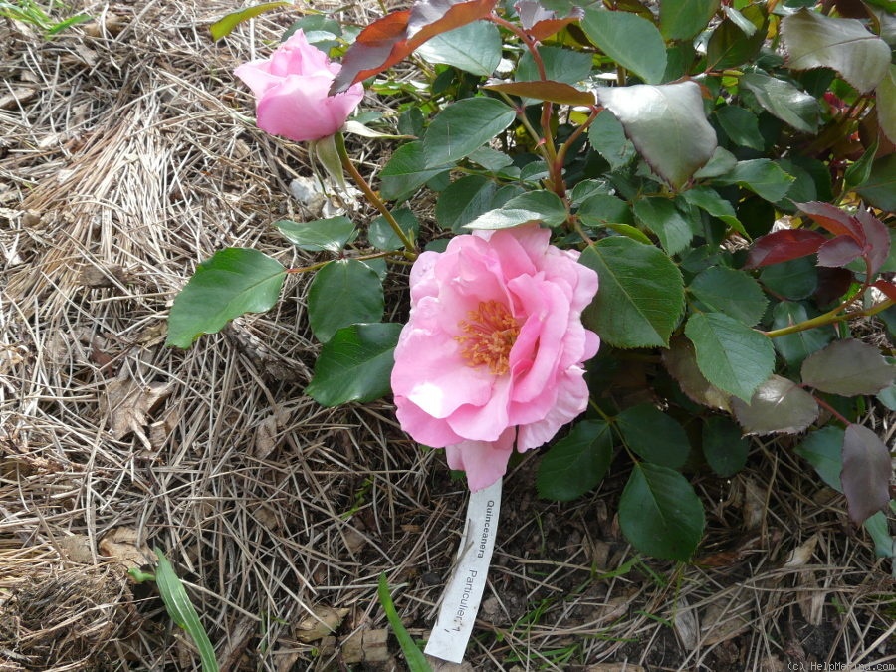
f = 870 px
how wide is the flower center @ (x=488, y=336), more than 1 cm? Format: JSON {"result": true}
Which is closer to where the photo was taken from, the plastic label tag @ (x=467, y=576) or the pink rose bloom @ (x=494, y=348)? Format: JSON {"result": "pink rose bloom"}
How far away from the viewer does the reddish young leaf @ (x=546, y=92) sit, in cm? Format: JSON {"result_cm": 33.6}
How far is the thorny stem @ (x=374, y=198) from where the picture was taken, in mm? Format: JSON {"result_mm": 437}
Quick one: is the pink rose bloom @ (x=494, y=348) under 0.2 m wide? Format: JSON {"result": true}
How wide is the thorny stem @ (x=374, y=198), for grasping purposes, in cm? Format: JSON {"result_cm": 0.5}
